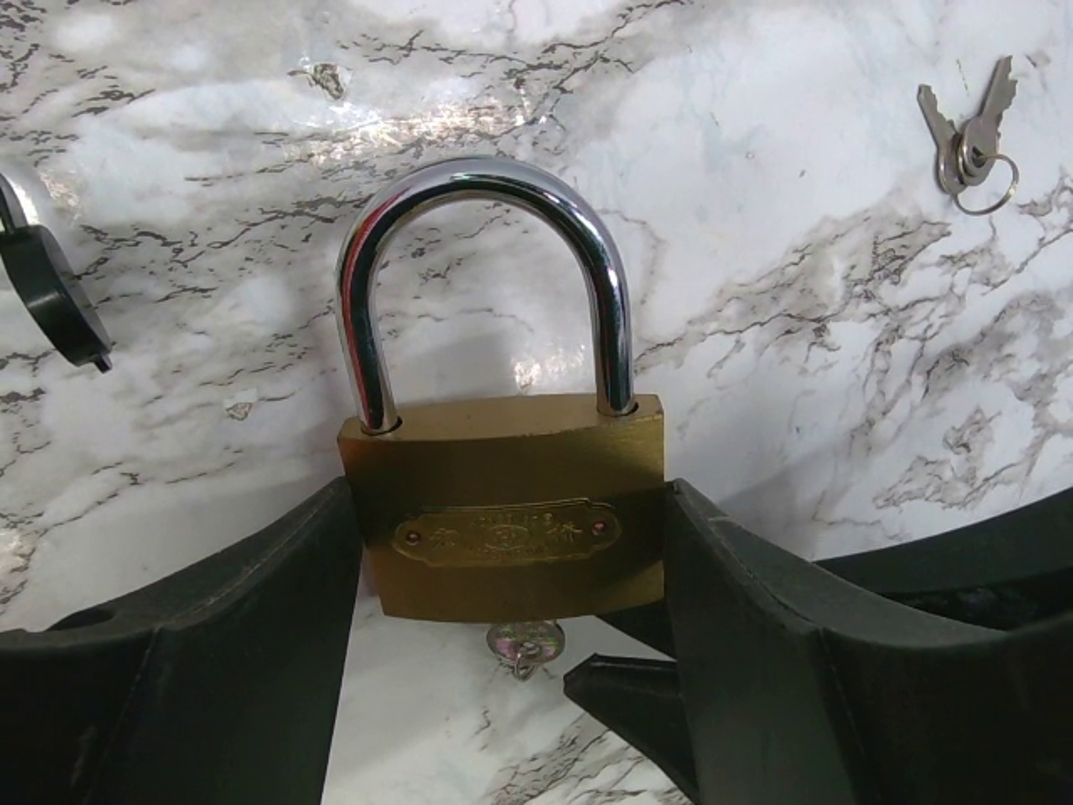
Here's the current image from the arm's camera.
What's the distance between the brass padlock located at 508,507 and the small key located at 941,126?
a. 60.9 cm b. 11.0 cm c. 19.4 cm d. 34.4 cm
c.
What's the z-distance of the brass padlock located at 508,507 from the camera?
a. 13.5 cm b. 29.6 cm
a.
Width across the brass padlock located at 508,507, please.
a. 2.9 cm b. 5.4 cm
b.
